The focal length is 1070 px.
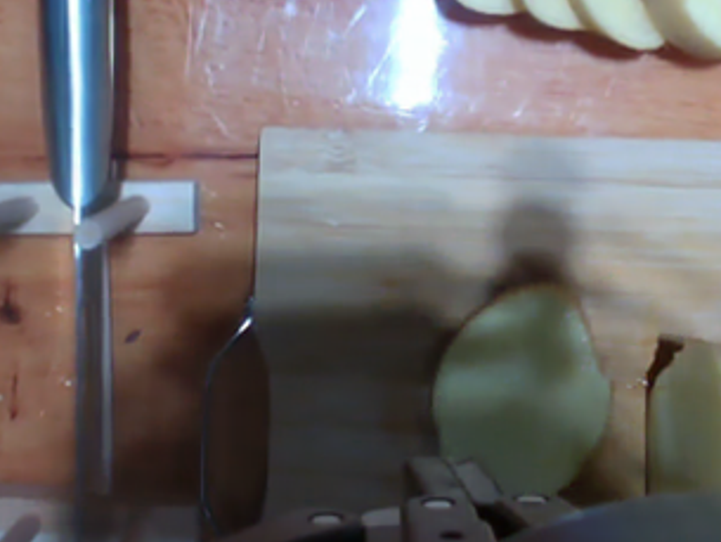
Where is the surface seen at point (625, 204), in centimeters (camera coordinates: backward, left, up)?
(-40.0, -9.6, 2.4)

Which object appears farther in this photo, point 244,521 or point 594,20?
point 244,521

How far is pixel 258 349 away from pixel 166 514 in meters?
0.074

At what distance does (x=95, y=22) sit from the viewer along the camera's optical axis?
307 mm

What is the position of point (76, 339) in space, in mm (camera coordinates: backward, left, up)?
(-414, 112, -27)

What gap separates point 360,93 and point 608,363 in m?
0.137

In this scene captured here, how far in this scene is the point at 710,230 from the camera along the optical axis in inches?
15.83

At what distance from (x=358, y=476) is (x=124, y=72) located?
0.179 metres

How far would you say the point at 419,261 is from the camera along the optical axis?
15.74 inches

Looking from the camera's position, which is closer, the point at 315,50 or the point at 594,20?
the point at 594,20

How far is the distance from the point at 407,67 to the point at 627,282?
0.114 metres

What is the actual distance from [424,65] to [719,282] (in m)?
0.134

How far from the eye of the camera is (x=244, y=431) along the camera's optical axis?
1.382 feet

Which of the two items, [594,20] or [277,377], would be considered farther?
[277,377]

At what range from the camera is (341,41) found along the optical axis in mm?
406

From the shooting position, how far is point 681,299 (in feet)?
1.329

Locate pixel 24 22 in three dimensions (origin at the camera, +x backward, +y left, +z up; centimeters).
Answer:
(-40.1, 12.9, 9.6)

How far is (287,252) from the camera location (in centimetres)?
39.8

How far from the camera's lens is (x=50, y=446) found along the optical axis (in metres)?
0.420

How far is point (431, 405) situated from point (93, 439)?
13.3 centimetres

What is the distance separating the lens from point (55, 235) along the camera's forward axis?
0.410 m
